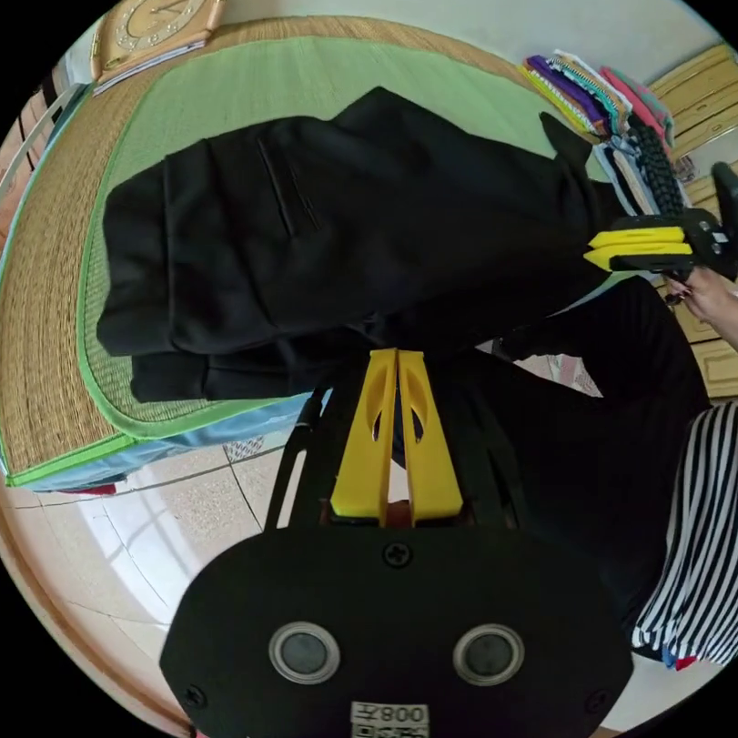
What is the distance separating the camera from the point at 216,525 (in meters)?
0.638

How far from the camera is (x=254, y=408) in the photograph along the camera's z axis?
181mm

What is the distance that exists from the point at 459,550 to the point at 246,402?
0.175 metres

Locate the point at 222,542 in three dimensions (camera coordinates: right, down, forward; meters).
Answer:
(-0.482, 0.547, 0.636)

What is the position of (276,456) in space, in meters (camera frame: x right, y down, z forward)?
(-0.275, 0.252, 0.703)

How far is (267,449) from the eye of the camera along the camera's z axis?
0.697m

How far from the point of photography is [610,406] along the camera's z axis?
0.705 feet

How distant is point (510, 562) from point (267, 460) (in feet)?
2.508

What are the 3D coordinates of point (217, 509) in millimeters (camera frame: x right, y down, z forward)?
(-472, 423, 645)

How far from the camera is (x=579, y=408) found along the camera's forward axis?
213mm

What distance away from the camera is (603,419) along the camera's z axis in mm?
199

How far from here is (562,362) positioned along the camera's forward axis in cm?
93.0

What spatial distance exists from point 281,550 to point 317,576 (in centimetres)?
1.1

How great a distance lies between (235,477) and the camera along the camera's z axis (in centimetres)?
66.8

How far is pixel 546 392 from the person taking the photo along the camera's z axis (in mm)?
225

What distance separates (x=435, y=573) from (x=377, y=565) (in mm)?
13

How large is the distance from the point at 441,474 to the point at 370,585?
0.037 metres
